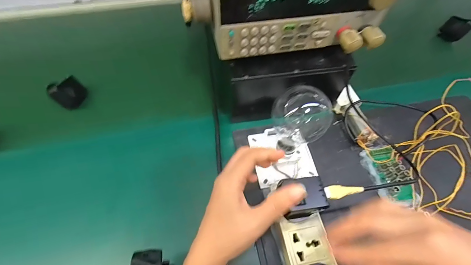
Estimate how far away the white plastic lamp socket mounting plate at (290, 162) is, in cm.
35.1
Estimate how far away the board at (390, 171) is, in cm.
34.2
